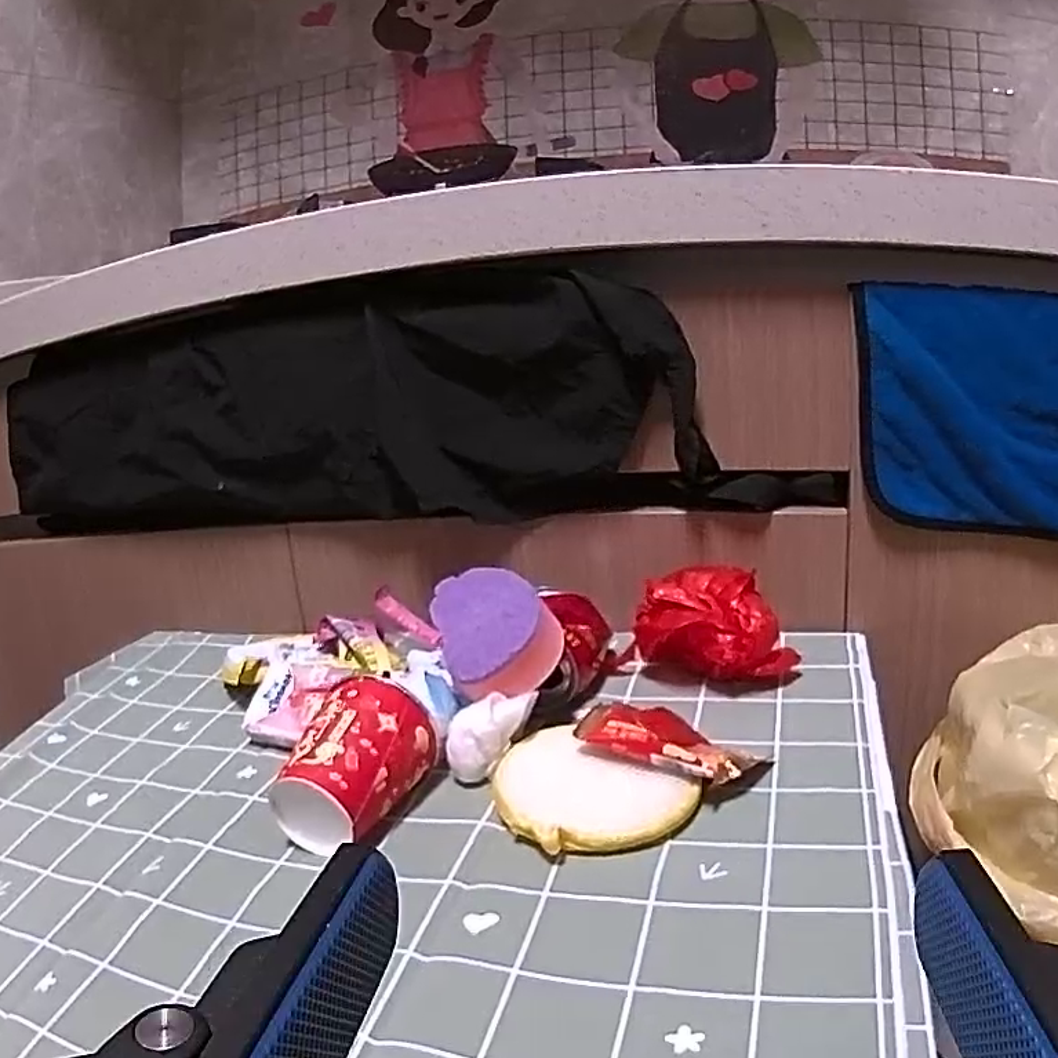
- Using only one horizontal arrow key, which one, right or left, walks a crosshair from the tipped red paper cup onto the yellow round sponge seen at (x=599, y=793)?
- Right
- To set a sponge in the same half of the image as the tipped red paper cup, should the robot put it in the left or right half?
- Left
- Which direction would be a mistaken instruction for sliding from the purple sponge seen at (x=493, y=637) over to the red wrapper in this image, left or right?
- Left
